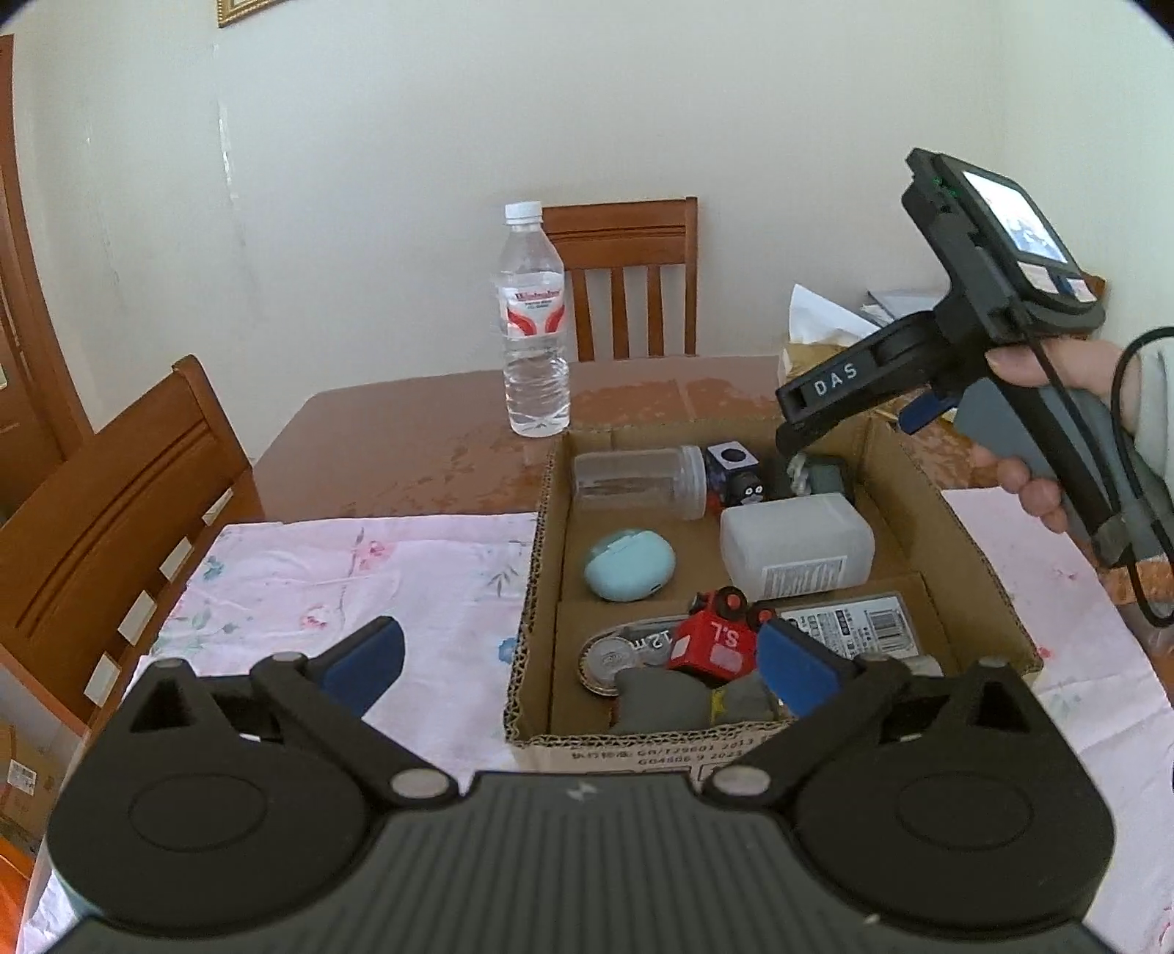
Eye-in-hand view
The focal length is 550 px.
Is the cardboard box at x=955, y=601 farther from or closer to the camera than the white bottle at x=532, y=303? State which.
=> Closer.
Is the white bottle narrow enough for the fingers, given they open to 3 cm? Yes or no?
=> No.
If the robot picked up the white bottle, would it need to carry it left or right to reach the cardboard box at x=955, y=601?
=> Right.
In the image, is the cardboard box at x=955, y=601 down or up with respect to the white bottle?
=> Down.
